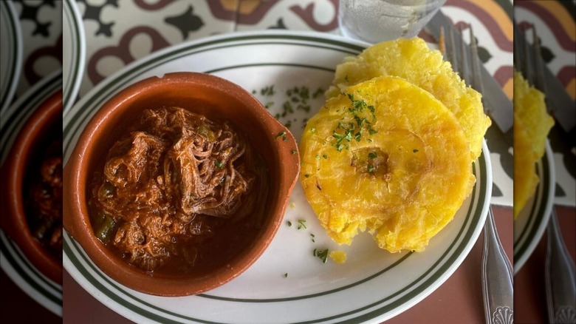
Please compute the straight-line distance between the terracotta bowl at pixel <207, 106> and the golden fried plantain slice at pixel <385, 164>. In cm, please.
12.4 centimeters

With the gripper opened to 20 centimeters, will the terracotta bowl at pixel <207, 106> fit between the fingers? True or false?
True

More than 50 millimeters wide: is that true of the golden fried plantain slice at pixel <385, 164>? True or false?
True

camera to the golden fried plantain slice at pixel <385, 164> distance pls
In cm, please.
45.1 centimeters

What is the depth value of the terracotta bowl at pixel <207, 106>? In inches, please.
18.2 inches

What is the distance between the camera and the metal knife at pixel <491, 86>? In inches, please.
20.1 inches

